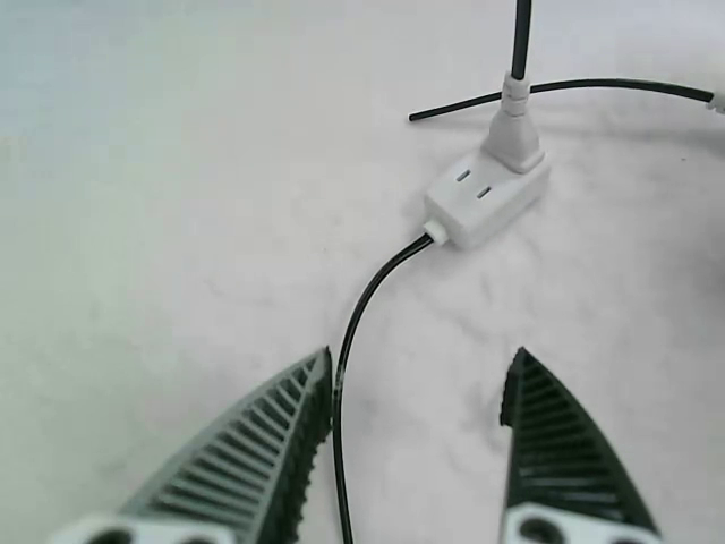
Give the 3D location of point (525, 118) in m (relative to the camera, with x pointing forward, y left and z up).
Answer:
(0.184, -0.058, 0.056)

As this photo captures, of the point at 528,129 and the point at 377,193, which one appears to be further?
the point at 377,193

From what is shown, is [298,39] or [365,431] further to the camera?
[298,39]

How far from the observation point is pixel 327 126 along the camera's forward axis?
0.26m

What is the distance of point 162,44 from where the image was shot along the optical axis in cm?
31.1

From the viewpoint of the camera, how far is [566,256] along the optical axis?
200mm

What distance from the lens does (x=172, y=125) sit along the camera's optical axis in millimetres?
282

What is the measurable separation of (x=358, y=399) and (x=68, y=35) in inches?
12.54

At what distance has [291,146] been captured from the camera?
0.839ft

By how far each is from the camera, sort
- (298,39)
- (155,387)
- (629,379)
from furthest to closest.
(298,39) → (155,387) → (629,379)

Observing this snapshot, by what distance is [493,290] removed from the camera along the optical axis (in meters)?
0.20

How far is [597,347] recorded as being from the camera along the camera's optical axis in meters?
0.18

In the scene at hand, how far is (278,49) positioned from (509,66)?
0.413 ft

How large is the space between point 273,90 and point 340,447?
186 mm

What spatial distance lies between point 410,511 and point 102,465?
5.11 inches

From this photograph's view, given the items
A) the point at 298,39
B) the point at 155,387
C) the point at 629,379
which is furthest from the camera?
the point at 298,39

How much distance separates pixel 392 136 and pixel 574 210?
3.51 inches

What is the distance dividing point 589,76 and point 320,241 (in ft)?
0.46

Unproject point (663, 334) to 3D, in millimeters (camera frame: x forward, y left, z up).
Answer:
(181, -105, -22)

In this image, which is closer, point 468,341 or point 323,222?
point 468,341

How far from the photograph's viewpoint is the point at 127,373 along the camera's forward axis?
0.23 metres

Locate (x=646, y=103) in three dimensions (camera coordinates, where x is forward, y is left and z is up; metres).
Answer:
(0.217, -0.119, 0.072)

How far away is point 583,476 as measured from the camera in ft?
0.28
